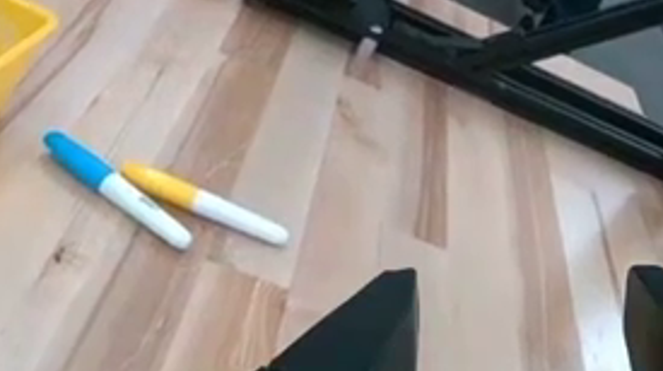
At what distance from the camera does the point at <408, 56> appear (cm)? Answer: Approximately 64.0 cm.
quick q: the point at <145, 25> under 110 cm from the cam? Answer: yes
From the camera's point of view, which is nearer: the point at <10, 162> or the point at <423, 220>? Answer: It looks like the point at <10, 162> is nearer.
